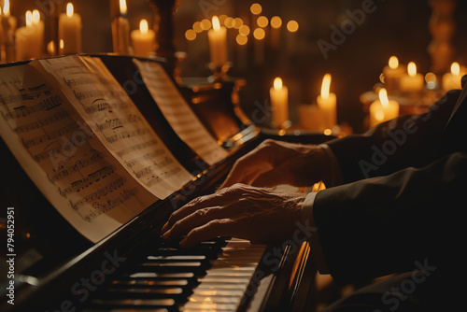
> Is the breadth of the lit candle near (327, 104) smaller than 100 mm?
Yes
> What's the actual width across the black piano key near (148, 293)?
1.1 cm
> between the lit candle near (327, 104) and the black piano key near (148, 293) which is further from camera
The lit candle
